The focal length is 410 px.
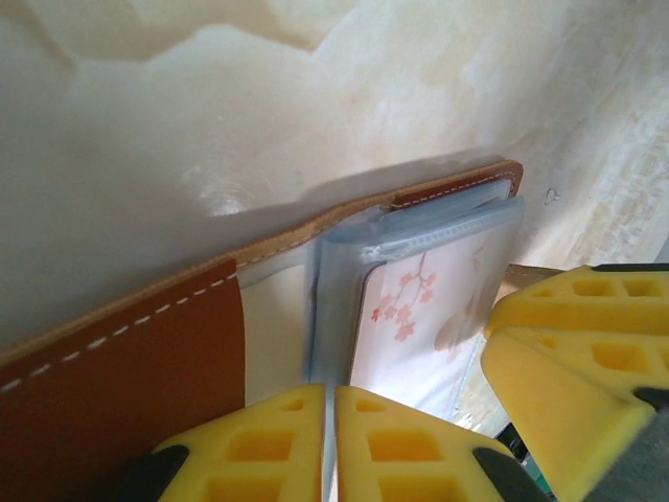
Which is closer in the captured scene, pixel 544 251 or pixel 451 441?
pixel 451 441

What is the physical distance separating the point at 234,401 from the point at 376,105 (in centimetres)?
6.3

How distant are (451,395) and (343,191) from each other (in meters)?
0.087

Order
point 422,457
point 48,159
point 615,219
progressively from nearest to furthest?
point 48,159
point 422,457
point 615,219

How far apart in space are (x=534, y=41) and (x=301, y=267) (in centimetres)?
8.7

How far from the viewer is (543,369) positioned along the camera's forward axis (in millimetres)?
97

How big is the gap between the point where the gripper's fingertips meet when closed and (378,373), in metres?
0.013

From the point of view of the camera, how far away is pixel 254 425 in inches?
2.80

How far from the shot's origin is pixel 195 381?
2.64 inches

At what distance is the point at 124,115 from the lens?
0.051m

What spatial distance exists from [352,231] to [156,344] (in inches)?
1.58

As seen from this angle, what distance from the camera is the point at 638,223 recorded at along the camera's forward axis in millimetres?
319

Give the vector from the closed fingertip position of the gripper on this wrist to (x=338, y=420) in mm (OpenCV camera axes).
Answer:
(1, -4, -20)

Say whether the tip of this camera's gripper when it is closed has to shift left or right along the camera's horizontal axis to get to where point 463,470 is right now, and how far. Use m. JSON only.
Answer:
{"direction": "right", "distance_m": 0.018}

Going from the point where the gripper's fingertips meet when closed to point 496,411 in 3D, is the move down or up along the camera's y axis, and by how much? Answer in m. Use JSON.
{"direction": "down", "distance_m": 0.072}

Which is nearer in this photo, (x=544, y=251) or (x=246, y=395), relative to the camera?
(x=246, y=395)

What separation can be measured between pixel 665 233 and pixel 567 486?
19.12 inches

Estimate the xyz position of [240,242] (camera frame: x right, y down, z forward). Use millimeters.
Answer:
(-15, -2, 72)

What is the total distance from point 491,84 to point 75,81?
0.092 metres

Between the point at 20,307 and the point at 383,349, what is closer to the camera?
the point at 20,307

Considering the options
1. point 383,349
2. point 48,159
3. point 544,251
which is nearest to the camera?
point 48,159

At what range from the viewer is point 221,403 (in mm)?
75

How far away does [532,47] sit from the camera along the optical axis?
4.21 inches

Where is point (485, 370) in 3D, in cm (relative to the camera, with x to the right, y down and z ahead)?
(4.4, 3.3, 11.5)

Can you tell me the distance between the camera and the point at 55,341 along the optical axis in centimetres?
5.4

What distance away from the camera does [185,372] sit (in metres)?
0.065

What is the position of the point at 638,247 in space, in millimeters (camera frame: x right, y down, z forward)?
(285, -7, 373)
